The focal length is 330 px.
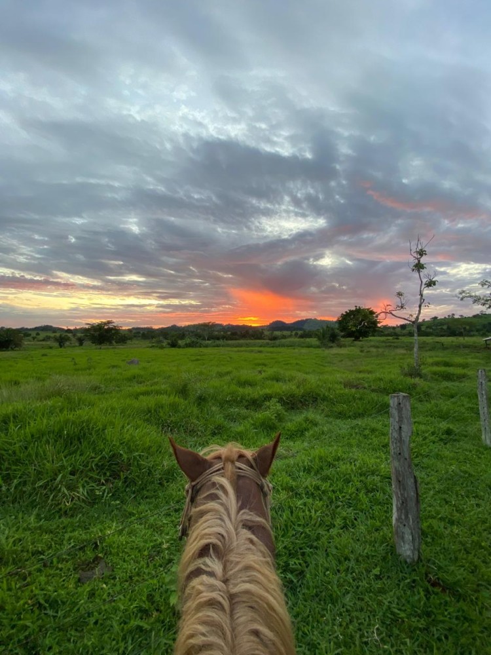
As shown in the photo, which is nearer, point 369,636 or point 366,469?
point 369,636

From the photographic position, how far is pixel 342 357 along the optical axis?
22906mm

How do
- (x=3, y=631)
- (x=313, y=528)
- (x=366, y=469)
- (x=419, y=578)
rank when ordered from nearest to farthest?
(x=3, y=631) → (x=419, y=578) → (x=313, y=528) → (x=366, y=469)

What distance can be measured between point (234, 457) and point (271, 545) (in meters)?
0.43

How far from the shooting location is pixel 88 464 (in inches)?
181

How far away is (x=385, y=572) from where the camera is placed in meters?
3.11

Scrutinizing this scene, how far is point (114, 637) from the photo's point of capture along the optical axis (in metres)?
2.56

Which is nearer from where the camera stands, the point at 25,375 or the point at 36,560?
the point at 36,560

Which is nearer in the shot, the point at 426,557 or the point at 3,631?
the point at 3,631

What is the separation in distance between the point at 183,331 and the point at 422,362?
46.8 m

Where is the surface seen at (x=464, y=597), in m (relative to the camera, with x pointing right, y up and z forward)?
(1.87, -2.30, 2.84)

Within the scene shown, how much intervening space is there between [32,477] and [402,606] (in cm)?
432

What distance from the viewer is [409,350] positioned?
83.7 feet

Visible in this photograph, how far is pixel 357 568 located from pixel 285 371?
10950 millimetres

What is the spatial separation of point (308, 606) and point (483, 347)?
93.0 ft

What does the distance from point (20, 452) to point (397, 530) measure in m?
4.69

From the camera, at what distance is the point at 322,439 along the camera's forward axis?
256 inches

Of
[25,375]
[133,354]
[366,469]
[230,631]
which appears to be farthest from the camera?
[133,354]

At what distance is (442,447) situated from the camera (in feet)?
19.9

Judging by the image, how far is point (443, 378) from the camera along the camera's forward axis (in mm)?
12648

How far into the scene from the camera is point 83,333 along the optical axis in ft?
141

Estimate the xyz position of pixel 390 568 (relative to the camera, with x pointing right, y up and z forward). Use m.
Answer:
(1.37, -2.27, 3.15)

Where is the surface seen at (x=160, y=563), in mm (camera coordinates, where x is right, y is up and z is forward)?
(-833, -2320, 3277)
